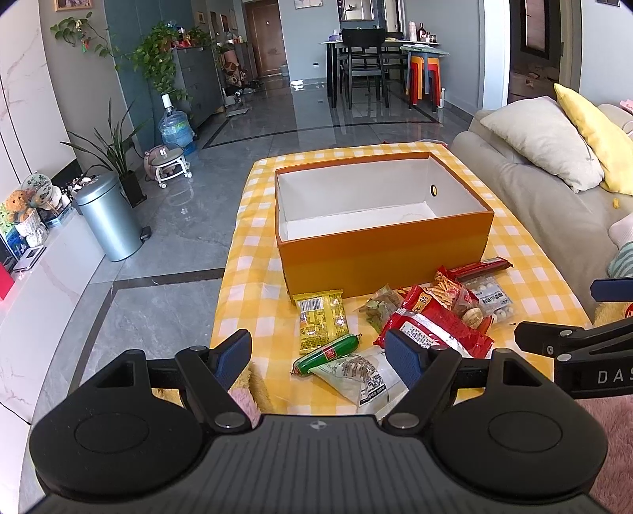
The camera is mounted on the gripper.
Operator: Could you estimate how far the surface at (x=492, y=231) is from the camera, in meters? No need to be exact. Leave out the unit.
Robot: 0.5
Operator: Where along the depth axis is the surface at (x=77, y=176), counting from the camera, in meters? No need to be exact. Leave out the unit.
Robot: 1.2
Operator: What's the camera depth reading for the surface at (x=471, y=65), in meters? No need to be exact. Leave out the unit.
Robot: 1.9
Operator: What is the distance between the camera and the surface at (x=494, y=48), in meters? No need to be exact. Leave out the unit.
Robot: 1.5
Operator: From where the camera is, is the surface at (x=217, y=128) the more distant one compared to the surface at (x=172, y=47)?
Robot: Yes
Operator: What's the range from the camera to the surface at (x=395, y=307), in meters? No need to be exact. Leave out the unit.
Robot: 0.3
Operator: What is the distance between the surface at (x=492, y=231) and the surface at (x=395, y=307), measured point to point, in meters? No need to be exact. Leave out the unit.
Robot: 0.3
